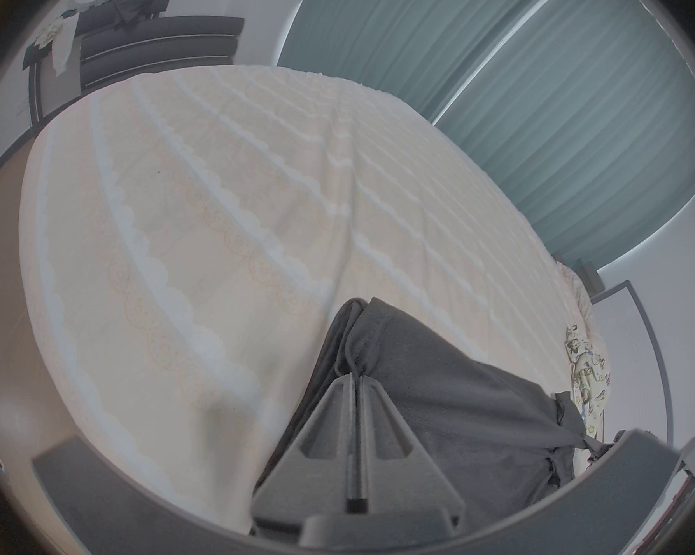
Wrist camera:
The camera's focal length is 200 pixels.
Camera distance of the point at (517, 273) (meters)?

0.380 meters

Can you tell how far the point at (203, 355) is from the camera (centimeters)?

9.4 centimeters

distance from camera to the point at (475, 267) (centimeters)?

28.0 centimeters

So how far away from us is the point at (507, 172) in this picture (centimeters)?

108.3 centimeters

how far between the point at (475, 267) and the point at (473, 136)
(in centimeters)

141.8 centimeters

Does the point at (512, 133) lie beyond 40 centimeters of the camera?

Yes

